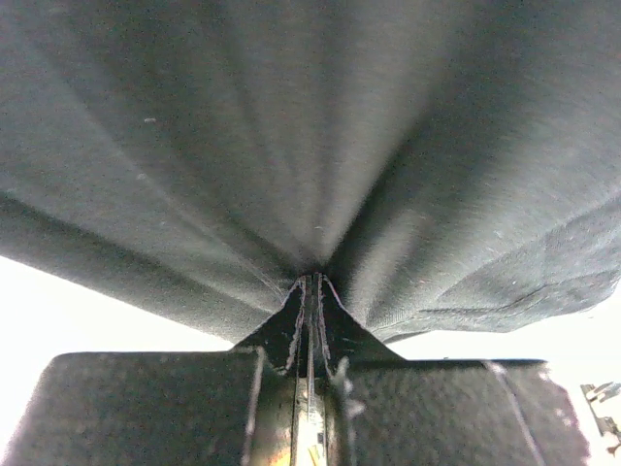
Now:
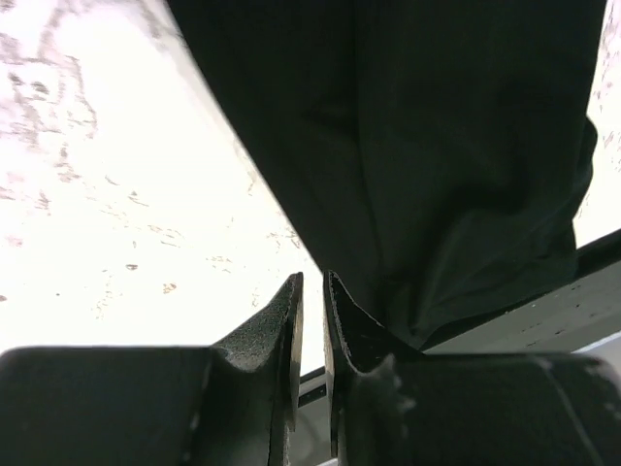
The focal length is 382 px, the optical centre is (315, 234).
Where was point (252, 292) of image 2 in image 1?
[120, 321]
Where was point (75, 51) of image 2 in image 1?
out of view
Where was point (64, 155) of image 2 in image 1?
out of view
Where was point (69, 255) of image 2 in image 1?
out of view
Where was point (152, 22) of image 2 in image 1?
out of view
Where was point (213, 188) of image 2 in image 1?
out of view
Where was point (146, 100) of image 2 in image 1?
out of view
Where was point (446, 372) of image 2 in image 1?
on the gripper
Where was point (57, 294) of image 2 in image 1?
out of view
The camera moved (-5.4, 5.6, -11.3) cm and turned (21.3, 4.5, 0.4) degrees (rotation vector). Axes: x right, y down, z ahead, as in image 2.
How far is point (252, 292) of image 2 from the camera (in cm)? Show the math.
Match in image 1: (120, 321)
Lens distortion: small
Corrected for the turn = (120, 321) rotated by (-21.3, -4.5, -0.4) degrees = (40, 505)
Disparity in y = 505 - 292 = 213 px
Pixels from centre = 505 - 234 = 271 px
Depth = (focal length · move down - pixels from centre · move ahead) / disparity = (382 · 5.6 - 271 · (-11.3)) / 213 = (2139.2 - (-3062.3)) / 213 = 5201.5 / 213 = 24.4 cm
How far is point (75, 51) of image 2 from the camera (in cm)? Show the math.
Match in image 1: out of view, so can't triangulate
Depth ≈ 14.8 cm
